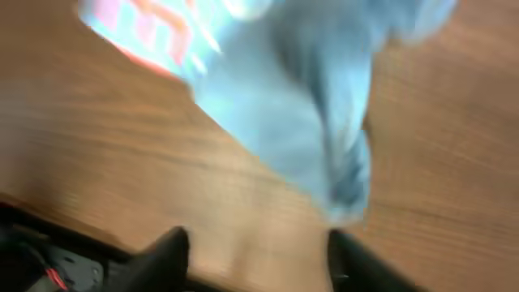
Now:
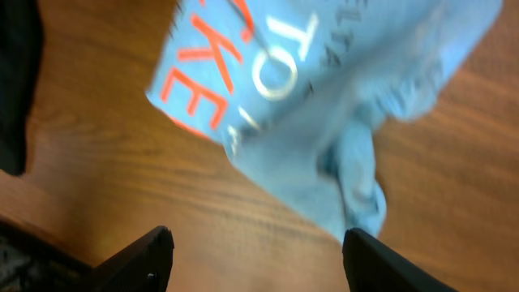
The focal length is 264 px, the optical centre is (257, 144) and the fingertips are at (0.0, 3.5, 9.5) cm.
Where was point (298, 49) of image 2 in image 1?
out of view
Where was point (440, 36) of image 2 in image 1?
out of view
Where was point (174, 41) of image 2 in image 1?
out of view
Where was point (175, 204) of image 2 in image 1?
[144, 157]
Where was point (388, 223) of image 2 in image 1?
[380, 165]
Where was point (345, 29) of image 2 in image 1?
out of view
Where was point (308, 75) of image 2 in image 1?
out of view
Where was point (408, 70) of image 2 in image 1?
out of view
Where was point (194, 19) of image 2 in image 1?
out of view
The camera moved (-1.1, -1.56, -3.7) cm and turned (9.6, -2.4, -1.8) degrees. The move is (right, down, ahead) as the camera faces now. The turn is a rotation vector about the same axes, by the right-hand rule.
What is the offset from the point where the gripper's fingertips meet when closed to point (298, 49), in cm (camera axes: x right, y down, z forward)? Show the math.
In image 1: out of view, so can't triangulate
Estimated depth ≈ 18.8 cm
Right of the camera = (x - centre x) × depth / focal length = (298 - 257) × 18.8 / 264 = 2.9 cm
Down from the camera = (y - centre y) × depth / focal length = (49 - 144) × 18.8 / 264 = -6.8 cm
Offset = (right, down, depth) - fingertips = (2.9, -6.8, 18.8) - (0.0, 3.5, 9.5) = (2.9, -10.3, 9.3) cm
Between the fingers? no
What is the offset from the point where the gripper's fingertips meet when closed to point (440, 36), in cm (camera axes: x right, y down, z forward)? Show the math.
In image 1: out of view, so can't triangulate
Estimated depth ≈ 18.1 cm
Right of the camera ≈ 12.8 cm
Down from the camera ≈ -7.5 cm
Offset = (right, down, depth) - fingertips = (12.8, -7.5, 18.1) - (0.0, 3.5, 9.5) = (12.8, -11.0, 8.6) cm
Between the fingers? no
